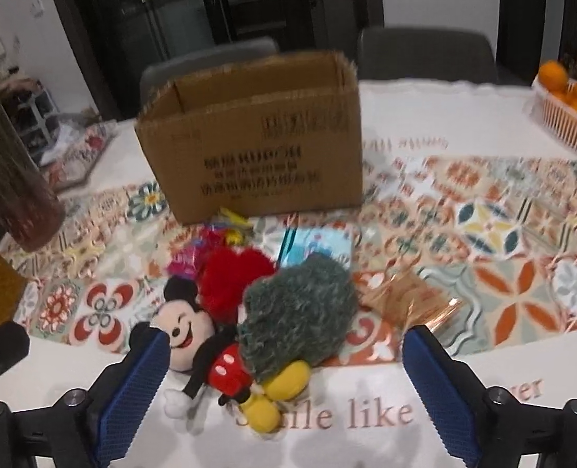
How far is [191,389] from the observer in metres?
0.235

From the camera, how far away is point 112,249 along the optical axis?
1.312ft

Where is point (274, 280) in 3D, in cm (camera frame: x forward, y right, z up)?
(20.3, -0.9, -2.9)

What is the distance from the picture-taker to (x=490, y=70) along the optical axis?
61.1 cm

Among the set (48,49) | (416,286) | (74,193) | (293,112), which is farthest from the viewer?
(48,49)

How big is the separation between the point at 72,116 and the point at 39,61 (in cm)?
44.9

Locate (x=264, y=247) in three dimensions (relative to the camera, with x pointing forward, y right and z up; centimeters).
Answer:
(35.9, -2.7, -1.5)

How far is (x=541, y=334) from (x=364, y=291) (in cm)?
19.1

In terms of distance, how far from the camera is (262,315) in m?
0.189

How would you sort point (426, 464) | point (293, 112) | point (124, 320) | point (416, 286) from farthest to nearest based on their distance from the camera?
point (124, 320) > point (293, 112) > point (416, 286) > point (426, 464)

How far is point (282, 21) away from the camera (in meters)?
2.702

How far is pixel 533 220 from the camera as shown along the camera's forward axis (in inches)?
12.53

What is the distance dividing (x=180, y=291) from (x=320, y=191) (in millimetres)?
183

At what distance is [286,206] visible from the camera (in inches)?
14.67

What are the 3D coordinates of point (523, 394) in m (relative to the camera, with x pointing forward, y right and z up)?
(0.197, 0.205, -0.138)

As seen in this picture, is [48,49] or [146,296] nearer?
[146,296]

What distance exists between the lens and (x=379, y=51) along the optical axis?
24.71 inches

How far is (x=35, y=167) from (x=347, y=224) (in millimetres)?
509

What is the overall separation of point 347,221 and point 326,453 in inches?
9.68

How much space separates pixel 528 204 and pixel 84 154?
2.566 ft

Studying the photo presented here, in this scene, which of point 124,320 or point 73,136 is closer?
point 124,320

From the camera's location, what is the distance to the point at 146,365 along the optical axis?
88mm
